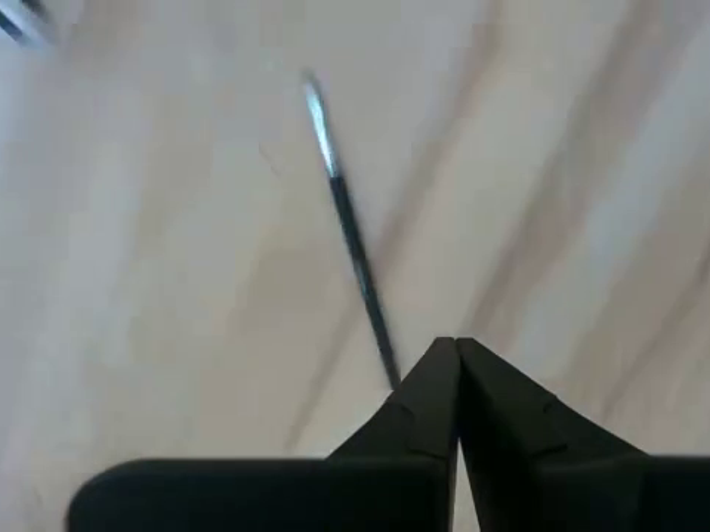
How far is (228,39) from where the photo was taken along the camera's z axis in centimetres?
19.9

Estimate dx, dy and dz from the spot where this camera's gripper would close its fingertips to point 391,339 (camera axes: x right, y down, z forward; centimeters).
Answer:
(-0.5, 1.1, 10.0)

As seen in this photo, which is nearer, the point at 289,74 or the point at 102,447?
the point at 289,74

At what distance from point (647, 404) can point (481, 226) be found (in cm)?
9.9

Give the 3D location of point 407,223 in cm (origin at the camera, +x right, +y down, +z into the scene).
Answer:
(2.2, -1.7, 19.4)

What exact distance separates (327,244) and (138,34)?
0.118 metres

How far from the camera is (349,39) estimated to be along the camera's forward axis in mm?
185

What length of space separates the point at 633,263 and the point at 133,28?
0.224m

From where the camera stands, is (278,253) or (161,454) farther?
(161,454)

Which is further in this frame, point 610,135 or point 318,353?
point 318,353

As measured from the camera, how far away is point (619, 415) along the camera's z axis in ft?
0.611

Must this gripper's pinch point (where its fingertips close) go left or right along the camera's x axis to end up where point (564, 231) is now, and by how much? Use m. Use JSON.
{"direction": "right", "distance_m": 0.059}

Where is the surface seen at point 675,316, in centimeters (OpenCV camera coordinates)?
(12.3, 2.0, 17.2)

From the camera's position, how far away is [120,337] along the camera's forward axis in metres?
0.248

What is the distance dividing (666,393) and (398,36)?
0.175 metres

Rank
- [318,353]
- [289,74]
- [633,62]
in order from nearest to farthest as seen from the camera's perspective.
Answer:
[633,62] < [289,74] < [318,353]

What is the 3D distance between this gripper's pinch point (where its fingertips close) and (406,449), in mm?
52

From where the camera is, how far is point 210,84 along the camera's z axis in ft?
0.674

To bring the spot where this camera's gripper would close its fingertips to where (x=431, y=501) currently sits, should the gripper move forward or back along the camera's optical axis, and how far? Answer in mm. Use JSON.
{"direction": "back", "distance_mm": 72}

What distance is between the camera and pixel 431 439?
0.199 ft

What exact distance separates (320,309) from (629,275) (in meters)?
0.128

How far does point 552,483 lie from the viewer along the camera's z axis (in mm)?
49

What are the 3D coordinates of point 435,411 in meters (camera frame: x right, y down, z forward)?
(0.012, 0.021, 0.069)

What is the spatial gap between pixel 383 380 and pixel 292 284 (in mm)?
59

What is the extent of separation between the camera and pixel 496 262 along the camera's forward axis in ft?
0.614

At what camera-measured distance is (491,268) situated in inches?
7.42

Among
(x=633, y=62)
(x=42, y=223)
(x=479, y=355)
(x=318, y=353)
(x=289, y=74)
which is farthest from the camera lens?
(x=42, y=223)
